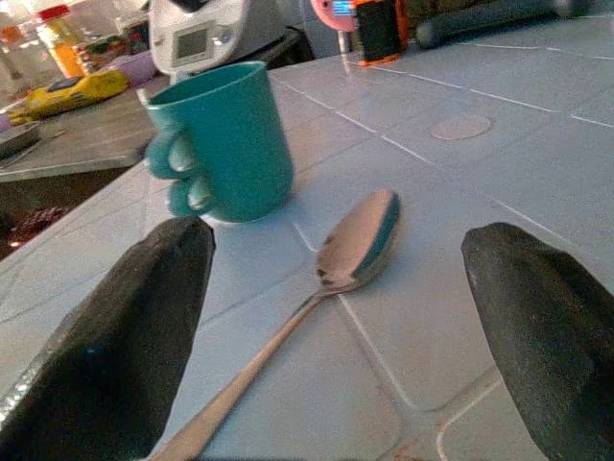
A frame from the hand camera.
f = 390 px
If you resized a life-size image of the mug to match the actual dimensions of the handle, would you be enlarging it?
Answer:
no
Someone mistakenly called the smaller of these two the bigger one. Which did they call bigger, the handle or the mug?
Answer:
the handle
Laying a cloth over one half of the frame, left or right, which half leaves the handle uncovered?
Answer:
right
Between saying the handle is on the photo's right and saying it is on the photo's left, which is accurate, the first or the second?
Answer:
the second
